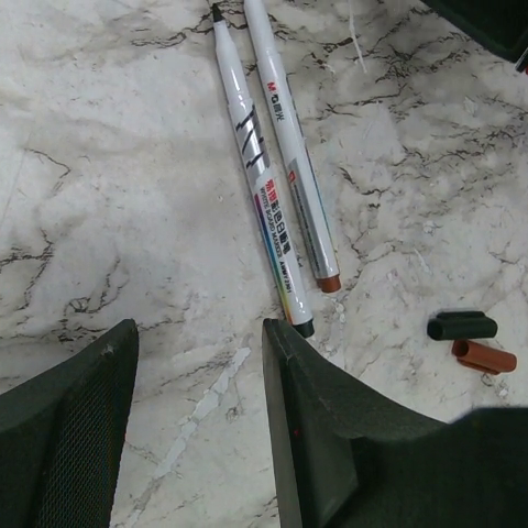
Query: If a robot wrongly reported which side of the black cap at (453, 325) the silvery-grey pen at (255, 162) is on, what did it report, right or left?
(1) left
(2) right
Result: (2)
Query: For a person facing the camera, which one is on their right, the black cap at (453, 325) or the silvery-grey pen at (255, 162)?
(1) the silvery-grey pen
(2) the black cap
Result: (1)
